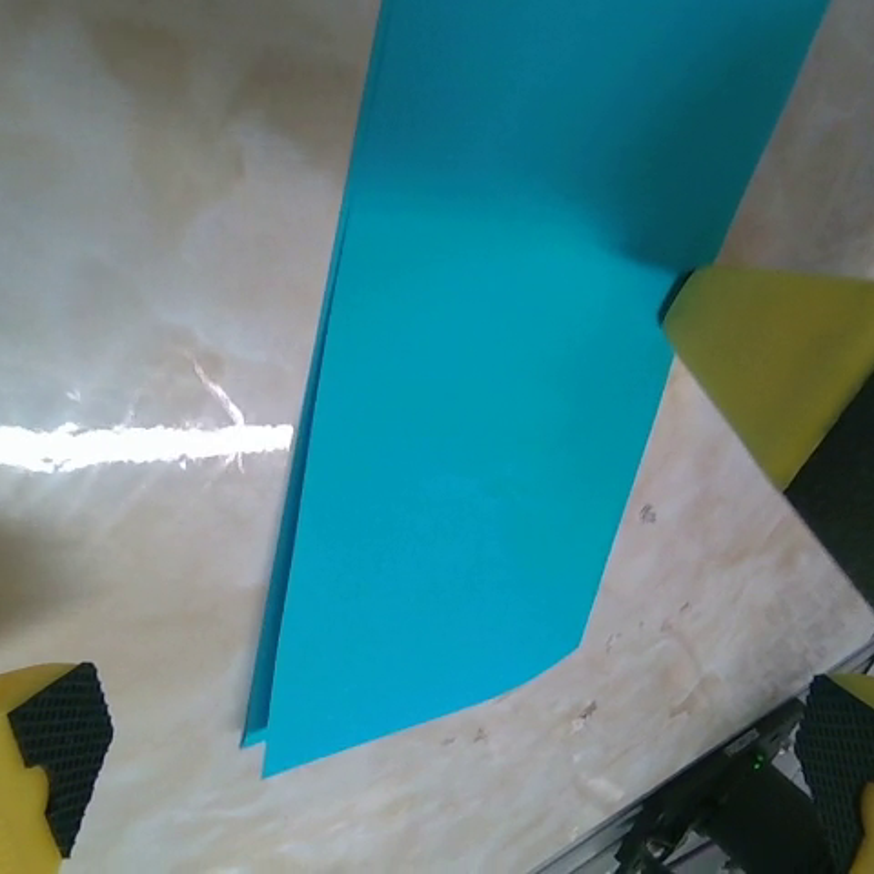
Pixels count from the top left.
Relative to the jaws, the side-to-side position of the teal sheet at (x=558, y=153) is 17 mm right.
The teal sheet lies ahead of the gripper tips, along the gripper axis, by 58 mm.
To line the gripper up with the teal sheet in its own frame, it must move 63 mm up.
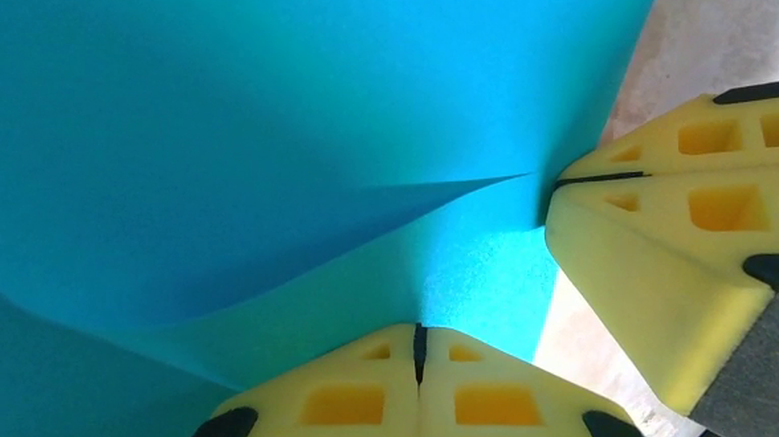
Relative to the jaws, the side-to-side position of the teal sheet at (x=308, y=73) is 13 mm left.
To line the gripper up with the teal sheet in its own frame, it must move 55 mm up.
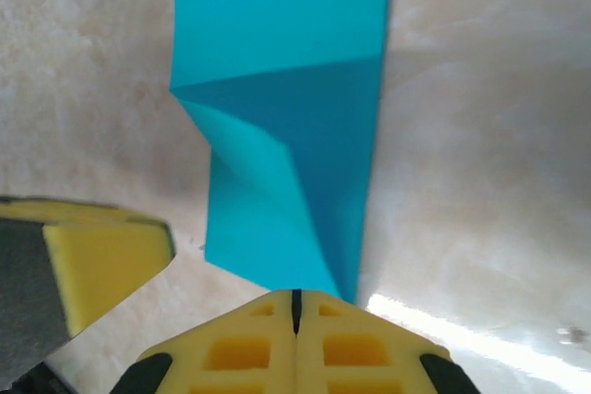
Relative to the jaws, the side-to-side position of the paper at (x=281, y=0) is 7 mm left.
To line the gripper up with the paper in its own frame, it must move 62 mm up.
